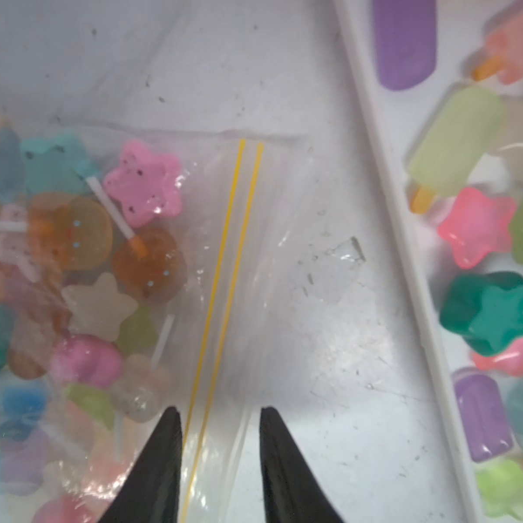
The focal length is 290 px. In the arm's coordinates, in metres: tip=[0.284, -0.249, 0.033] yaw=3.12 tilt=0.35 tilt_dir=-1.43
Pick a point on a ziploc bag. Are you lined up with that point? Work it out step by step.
Ziploc bag: pixel (46, 273)
Where the gripper would land: (227, 397)
Error right in the picture: about -0.053 m
Error up in the picture: about 0.047 m
Picture right, in the arm's axes = (cos(yaw), sin(yaw)) = (cos(3.12), sin(3.12)) = (-1.000, 0.022)
Picture up, in the arm's axes = (-sin(yaw), cos(yaw)) = (-0.022, -1.000)
Move = error right * picture right + error up * picture up = -0.053 * (-1.000, 0.022) + 0.047 * (-0.022, -1.000) = (0.052, -0.048) m
Goal = tip + move = (0.284, -0.249) + (0.052, -0.048) = (0.336, -0.297) m
Distance to move = sqrt(0.052^2 + (-0.048)^2) = 0.071 m
Lined up (within 0.02 m)? 0.071 >= 0.02, so no
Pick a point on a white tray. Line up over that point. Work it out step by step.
White tray: pixel (398, 113)
Where the gripper would land: (227, 397)
Error right in the picture: about 0.051 m
Error up in the picture: about 0.090 m
Picture right, in the arm's axes = (cos(yaw), sin(yaw)) = (cos(3.12), sin(3.12)) = (-1.000, 0.022)
Picture up, in the arm's axes = (-sin(yaw), cos(yaw)) = (-0.022, -1.000)
Move = error right * picture right + error up * picture up = 0.051 * (-1.000, 0.022) + 0.090 * (-0.022, -1.000) = (-0.053, -0.089) m
Goal = tip + move = (0.284, -0.249) + (-0.053, -0.089) = (0.231, -0.338) m
Distance to move = sqrt((-0.053)^2 + (-0.089)^2) = 0.104 m
Lined up to begin with (within 0.02 m)? 0.104 >= 0.02, so no
